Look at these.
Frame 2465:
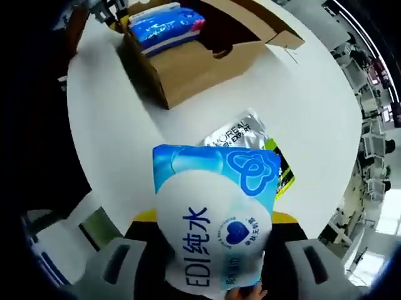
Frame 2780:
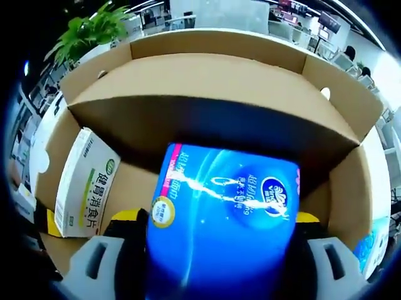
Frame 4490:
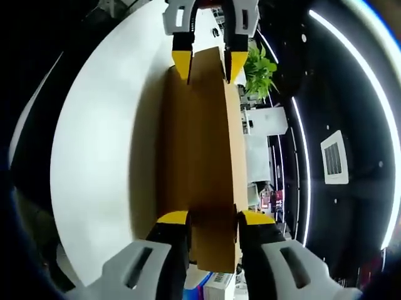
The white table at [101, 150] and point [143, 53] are 0.151 m apart.
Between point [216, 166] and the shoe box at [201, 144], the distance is 0.026 m.
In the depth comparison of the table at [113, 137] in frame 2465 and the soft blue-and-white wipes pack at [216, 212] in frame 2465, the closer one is the soft blue-and-white wipes pack.
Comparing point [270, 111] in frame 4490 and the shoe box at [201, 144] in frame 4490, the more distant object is point [270, 111] in frame 4490.
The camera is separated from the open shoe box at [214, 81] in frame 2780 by 0.072 m.
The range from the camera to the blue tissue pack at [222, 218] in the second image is 0.068 m.
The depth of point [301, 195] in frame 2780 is 0.113 m.
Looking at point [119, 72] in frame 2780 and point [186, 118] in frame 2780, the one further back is point [119, 72] in frame 2780.
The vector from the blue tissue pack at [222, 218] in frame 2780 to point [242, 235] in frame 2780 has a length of 0.016 m.
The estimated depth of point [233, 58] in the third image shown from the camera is 0.124 m.
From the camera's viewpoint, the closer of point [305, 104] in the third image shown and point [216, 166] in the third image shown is point [216, 166] in the third image shown.
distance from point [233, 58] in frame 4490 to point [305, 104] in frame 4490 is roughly 4.106 m
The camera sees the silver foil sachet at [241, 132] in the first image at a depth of 0.202 m.
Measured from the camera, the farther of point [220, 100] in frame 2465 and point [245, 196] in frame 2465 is point [220, 100] in frame 2465.
